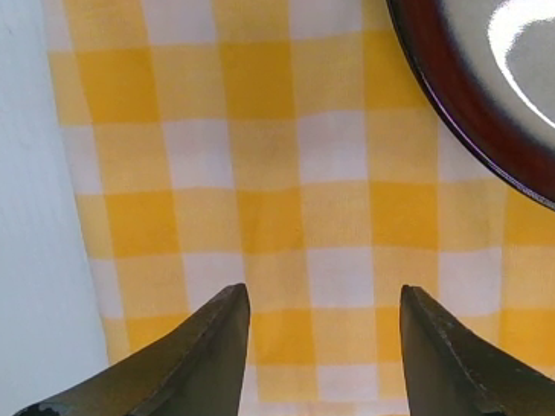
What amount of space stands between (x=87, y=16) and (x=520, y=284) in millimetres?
176

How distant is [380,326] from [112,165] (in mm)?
116

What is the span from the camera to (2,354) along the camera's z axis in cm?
27.7

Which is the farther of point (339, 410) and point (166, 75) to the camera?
point (339, 410)

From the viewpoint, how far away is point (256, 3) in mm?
193

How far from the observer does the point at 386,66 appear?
0.193 meters

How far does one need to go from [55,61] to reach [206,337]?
14.1cm

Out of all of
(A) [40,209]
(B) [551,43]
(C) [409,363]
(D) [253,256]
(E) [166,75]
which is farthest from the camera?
(A) [40,209]

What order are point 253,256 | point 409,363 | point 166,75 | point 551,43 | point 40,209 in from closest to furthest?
point 409,363
point 551,43
point 166,75
point 253,256
point 40,209

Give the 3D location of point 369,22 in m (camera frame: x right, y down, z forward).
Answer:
(0.029, -0.059, 0.189)

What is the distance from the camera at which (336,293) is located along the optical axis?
8.93 inches

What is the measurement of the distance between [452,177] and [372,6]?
0.062 m

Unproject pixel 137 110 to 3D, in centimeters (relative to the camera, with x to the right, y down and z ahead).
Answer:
(-4.7, -3.3, 21.2)

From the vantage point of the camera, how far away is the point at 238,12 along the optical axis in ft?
0.638

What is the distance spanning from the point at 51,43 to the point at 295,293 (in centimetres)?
12.2

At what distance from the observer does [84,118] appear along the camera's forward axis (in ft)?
0.706

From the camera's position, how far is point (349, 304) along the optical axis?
8.96 inches

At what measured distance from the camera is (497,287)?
0.213 meters

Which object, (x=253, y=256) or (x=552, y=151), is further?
(x=253, y=256)

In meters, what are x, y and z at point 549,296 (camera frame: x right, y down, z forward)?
(0.100, 0.033, 0.212)

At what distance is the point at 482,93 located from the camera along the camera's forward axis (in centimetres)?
18.4

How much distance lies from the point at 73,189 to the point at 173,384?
0.508ft

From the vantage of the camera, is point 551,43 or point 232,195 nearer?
point 551,43
